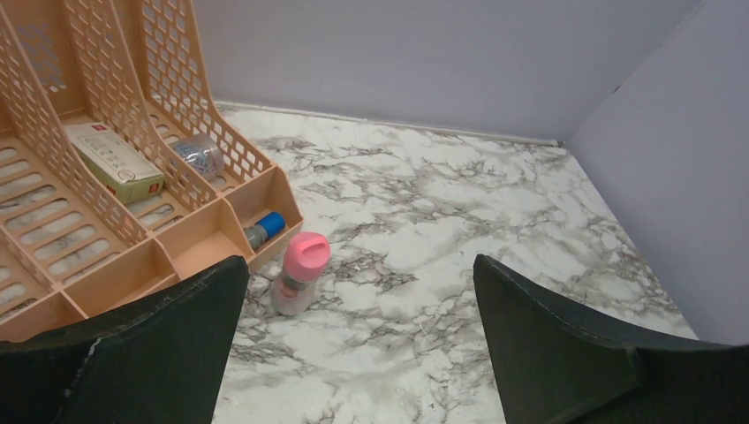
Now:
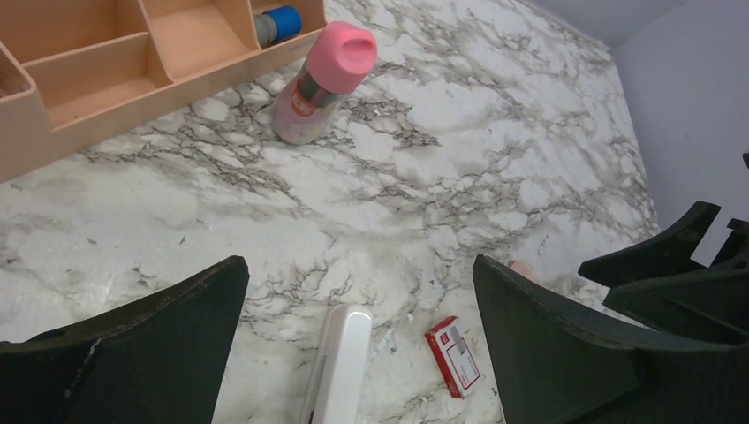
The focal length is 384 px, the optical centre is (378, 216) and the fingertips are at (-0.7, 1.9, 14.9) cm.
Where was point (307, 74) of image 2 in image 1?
[285, 272]
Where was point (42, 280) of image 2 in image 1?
out of view
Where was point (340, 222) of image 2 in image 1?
[339, 370]
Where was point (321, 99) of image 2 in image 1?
[299, 285]
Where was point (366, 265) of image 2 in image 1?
[367, 404]
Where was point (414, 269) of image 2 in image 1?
[413, 397]
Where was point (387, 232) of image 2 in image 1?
[382, 369]
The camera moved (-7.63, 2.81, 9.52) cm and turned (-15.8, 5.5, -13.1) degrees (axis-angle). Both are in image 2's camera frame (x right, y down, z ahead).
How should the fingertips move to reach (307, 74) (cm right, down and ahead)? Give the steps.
Match in image 1: (285, 272)
Lens distortion: small
Corrected for the turn = (285, 272) rotated by (15.8, -5.5, 13.1) degrees = (246, 139)
Shift in y = 139 - 74 = 65 px
Pixels from centre = 139 - 216 = -77 px
Depth = (focal length * move down - pixels from centre * move ahead) / shift = (384 * 2.81 - (-77) * 9.52) / 65 = (1079.04 - (-733.04)) / 65 = 1812.08 / 65 = 27.9 cm
Right of the camera = (x - centre x) * depth / focal length = (307 - 378) * 27.9 / 384 = -5.2 cm
Down from the camera = (y - centre y) * depth / focal length = (74 - 216) * 27.9 / 384 = -10.3 cm
Offset = (right, down, depth) - fingertips = (-5.2, -10.3, 27.9) - (-0.7, 1.9, 14.9) = (-4.5, -12.2, 13.0) cm
Would closing now pinch that exact spot? no
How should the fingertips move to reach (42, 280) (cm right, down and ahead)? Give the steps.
Match in image 1: out of view, so can't triangulate
Estimated depth ~ 23.9 cm
Right of the camera ~ -21.2 cm
Down from the camera ~ 4.0 cm
Offset = (right, down, depth) - fingertips = (-21.2, 4.0, 23.9) - (-0.7, 1.9, 14.9) = (-20.5, 2.1, 9.0) cm
Would closing now pinch that exact spot? no
